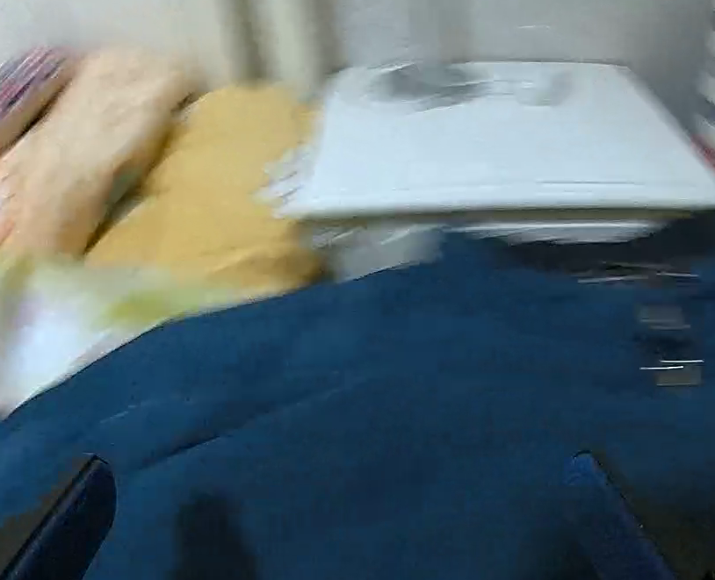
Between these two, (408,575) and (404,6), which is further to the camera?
(404,6)

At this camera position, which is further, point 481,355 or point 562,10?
point 562,10

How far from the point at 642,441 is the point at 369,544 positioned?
0.300 feet

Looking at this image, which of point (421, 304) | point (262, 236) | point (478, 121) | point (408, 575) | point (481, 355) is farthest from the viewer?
point (478, 121)

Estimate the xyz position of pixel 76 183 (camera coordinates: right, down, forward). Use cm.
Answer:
(-34.1, -13.2, 59.3)

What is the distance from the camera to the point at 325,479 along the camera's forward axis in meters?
0.15

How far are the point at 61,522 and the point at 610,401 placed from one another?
16.5cm

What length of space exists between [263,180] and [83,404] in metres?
0.49

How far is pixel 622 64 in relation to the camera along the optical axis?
2.717 ft

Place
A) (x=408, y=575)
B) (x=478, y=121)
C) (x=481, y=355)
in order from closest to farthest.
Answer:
(x=408, y=575)
(x=481, y=355)
(x=478, y=121)

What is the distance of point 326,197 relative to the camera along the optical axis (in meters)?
0.60

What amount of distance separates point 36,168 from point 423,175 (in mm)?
477

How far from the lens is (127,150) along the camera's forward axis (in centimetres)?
66.0

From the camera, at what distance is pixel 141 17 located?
0.77m

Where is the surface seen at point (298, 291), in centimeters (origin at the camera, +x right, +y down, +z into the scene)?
(-2.9, 0.1, 26.5)

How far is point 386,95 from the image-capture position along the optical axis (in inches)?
29.99

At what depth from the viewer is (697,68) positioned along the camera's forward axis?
2.643 ft

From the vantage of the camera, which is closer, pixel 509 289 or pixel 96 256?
pixel 509 289

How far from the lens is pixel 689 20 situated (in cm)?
74.6

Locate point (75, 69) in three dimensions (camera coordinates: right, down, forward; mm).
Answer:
(-452, -361, 742)

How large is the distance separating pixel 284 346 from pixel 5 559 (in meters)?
0.17

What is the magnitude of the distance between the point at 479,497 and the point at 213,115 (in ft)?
2.42

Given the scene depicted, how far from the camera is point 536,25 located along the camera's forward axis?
0.80 meters
